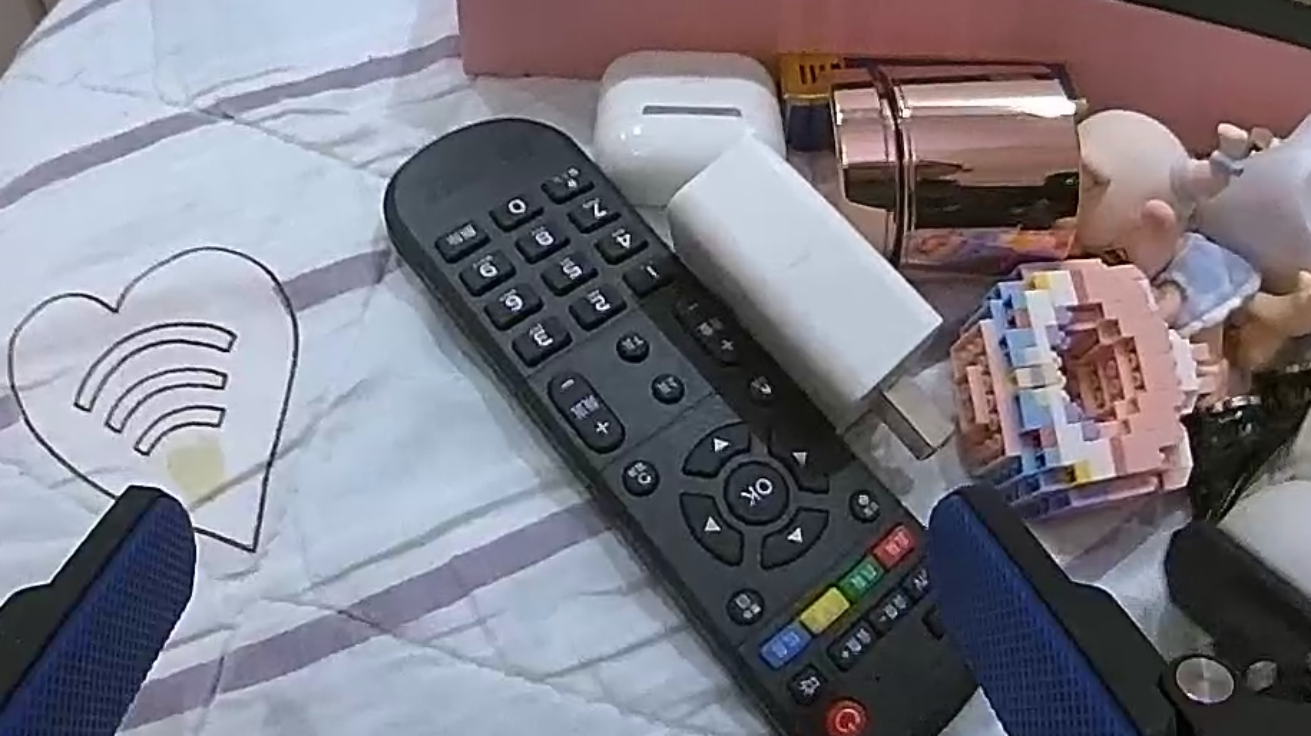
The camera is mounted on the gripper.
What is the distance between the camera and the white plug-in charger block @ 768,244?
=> 14.8 centimetres.
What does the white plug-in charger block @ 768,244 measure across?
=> 2.5 centimetres.
